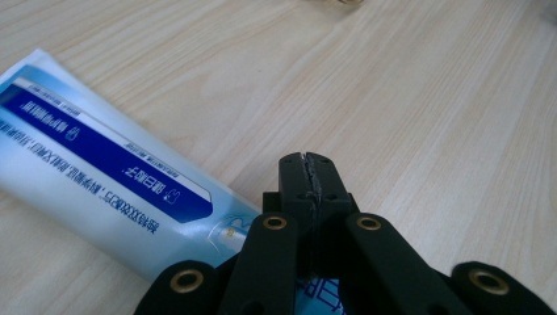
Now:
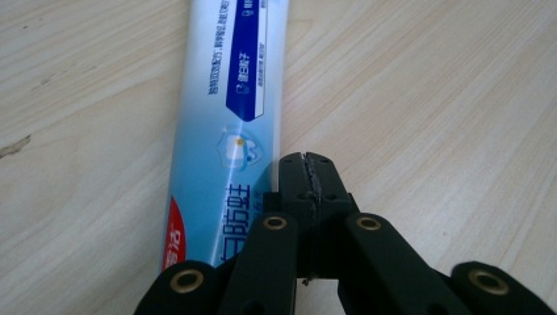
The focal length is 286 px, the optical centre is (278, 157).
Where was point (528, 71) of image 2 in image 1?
[456, 160]
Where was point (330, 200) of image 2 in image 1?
on the gripper
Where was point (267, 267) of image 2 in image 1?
on the gripper
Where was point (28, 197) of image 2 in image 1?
out of view
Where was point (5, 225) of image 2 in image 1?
out of view
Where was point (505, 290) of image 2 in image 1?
on the gripper
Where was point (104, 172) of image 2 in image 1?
out of view
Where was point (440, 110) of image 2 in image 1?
hidden
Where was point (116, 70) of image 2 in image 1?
out of view
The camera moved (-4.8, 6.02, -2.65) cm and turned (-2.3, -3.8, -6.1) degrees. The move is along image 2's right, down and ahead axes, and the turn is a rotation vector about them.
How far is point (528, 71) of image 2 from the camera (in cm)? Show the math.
Match in image 1: (456, 160)
Lens distortion: small
Without the rotation = (456, 160) rotated by (2.3, 3.8, 6.1) degrees = (482, 169)
Shift in y = 169 - 71 = 98 px
Pixels from centre = 169 - 157 = 12 px
Depth = (focal length * move down - pixels from centre * move ahead) / shift = (286 * 6.02 - 12 * (-2.65)) / 98 = (1721.72 - (-31.8)) / 98 = 1753.52 / 98 = 17.9 cm
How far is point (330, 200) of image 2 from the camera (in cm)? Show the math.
Match in image 1: it moves with the camera, so can't triangulate
Estimated depth ~ 7.9 cm
